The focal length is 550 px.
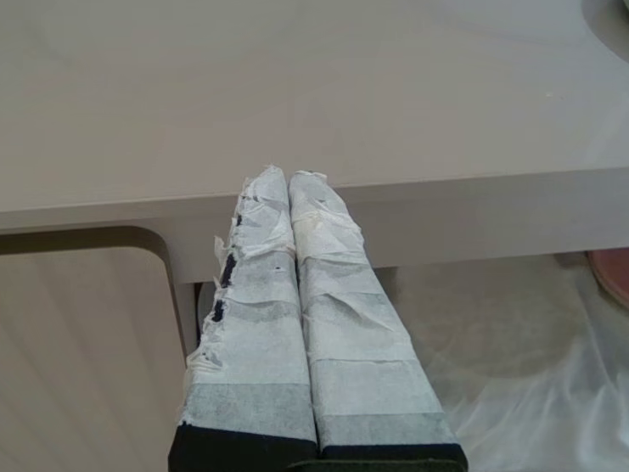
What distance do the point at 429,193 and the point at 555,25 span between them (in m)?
0.200

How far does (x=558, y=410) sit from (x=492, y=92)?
20.73 inches

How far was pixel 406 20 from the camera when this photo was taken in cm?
40.5

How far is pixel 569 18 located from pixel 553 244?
17.6 centimetres

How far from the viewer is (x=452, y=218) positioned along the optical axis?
1.073 feet

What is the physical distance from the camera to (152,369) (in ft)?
1.330

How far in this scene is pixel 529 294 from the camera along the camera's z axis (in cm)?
78.7

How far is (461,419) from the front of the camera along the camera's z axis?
70.7 centimetres

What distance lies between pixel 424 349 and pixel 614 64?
42.4 cm

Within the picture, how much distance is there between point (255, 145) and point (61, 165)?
0.357 ft

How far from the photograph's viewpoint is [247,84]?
0.345m

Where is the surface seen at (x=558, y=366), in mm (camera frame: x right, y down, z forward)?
(300, 162, 731)

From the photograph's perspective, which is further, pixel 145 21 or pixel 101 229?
pixel 145 21

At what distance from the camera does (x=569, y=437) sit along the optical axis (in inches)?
30.42

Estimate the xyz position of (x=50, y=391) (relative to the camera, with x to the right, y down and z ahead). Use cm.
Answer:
(-20.4, 12.1, 40.5)

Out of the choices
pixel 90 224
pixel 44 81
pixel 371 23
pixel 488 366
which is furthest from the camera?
pixel 488 366

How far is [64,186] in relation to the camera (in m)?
0.280

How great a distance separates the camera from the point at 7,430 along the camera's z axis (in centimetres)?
43.6

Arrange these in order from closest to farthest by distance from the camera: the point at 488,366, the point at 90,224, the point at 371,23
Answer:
the point at 90,224 < the point at 371,23 < the point at 488,366

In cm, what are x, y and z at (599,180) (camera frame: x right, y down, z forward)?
(15.7, -3.1, 32.7)

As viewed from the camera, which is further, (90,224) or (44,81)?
(44,81)

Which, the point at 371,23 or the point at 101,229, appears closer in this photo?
the point at 101,229

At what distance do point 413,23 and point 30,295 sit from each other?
31.9cm
